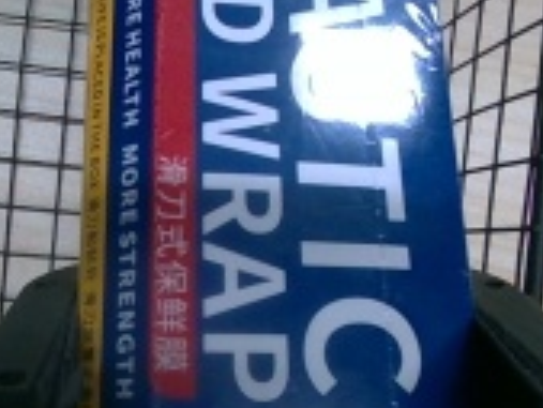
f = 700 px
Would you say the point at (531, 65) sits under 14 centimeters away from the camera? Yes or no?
no
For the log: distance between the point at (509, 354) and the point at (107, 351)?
~4.7 centimeters
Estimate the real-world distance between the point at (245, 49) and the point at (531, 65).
~15.8 centimeters
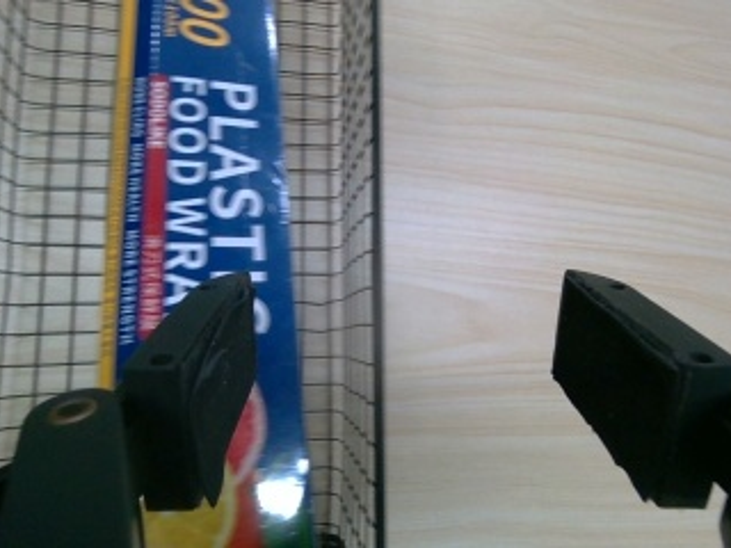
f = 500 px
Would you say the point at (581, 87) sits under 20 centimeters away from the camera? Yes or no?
no
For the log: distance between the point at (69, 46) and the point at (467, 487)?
~28.5 centimeters
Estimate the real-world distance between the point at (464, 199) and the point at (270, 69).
~13.5 centimeters
